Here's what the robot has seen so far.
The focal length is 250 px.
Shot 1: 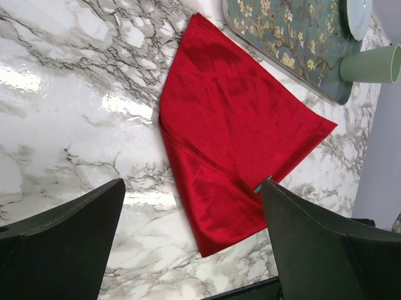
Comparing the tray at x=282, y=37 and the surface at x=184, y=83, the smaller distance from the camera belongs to the surface at x=184, y=83.
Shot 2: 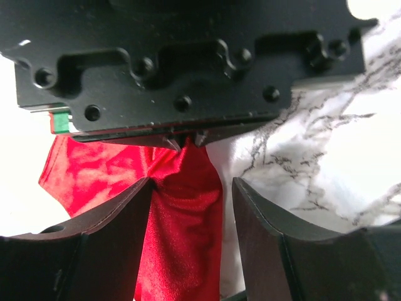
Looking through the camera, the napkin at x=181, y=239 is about 0.161 m away.
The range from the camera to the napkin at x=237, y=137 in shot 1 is 0.402 m.
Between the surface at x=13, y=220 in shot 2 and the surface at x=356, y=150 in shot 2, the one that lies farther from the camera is the surface at x=13, y=220 in shot 2.
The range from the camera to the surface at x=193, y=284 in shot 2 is 0.162 m.
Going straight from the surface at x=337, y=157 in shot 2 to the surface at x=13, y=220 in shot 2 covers 0.336 m.
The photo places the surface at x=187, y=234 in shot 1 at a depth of 0.370 m.
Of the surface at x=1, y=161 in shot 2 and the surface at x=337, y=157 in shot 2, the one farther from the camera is the surface at x=1, y=161 in shot 2.
